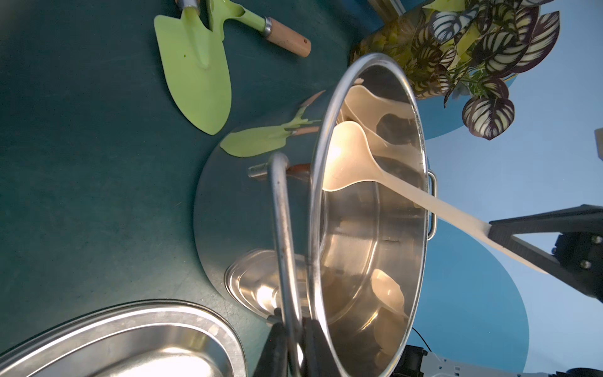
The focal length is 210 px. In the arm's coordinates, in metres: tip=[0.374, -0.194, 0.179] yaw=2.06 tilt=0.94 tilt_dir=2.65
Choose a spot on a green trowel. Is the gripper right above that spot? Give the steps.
Green trowel: pixel (191, 47)
Where the gripper would land: (169, 250)
Error right in the picture: about 0.016 m
Error up in the picture: about 0.188 m
Picture right, in the arm's axes = (cos(yaw), sin(yaw)) = (cos(2.06), sin(2.06)) = (-0.470, 0.883)
Picture up, in the arm's axes = (-sin(yaw), cos(yaw)) = (-0.883, -0.470)
Move = error right * picture right + error up * picture up = 0.016 * (-0.470, 0.883) + 0.188 * (-0.883, -0.470) = (-0.174, -0.074) m
Goal = tip + move = (0.374, -0.194) + (-0.174, -0.074) = (0.200, -0.268) m
Length of the move = sqrt((-0.174)^2 + (-0.074)^2) = 0.189 m
Lined up (within 0.02 m)? 0.189 >= 0.02, so no
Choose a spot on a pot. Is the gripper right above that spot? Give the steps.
Pot: pixel (356, 233)
Where the gripper would land: (169, 250)
Error right in the picture: about 0.231 m
Error up in the picture: about -0.005 m, ignoring height (the point only appears above the landing spot because of the viewpoint)
Picture right, in the arm's axes = (cos(yaw), sin(yaw)) = (cos(2.06), sin(2.06)) = (-0.470, 0.883)
Picture up, in the arm's axes = (-sin(yaw), cos(yaw)) = (-0.883, -0.470)
Move = error right * picture right + error up * picture up = 0.231 * (-0.470, 0.883) + (-0.005) * (-0.883, -0.470) = (-0.104, 0.206) m
Goal = tip + move = (0.374, -0.194) + (-0.104, 0.206) = (0.270, 0.012) m
Length of the move = sqrt((-0.104)^2 + 0.206^2) = 0.231 m
Lined up (within 0.02 m)? 0.231 >= 0.02, so no
